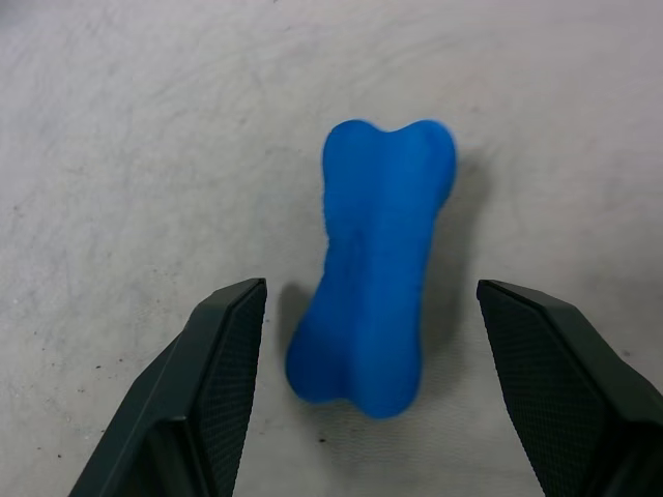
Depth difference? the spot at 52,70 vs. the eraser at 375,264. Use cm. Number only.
6.7

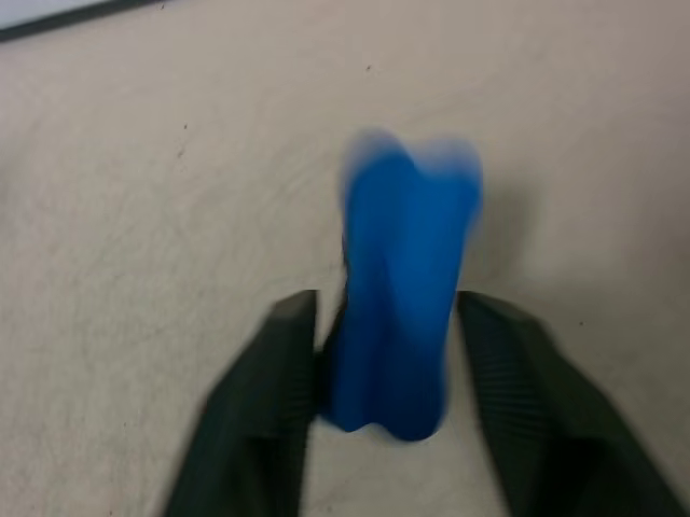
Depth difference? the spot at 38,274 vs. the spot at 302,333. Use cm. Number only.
8.6

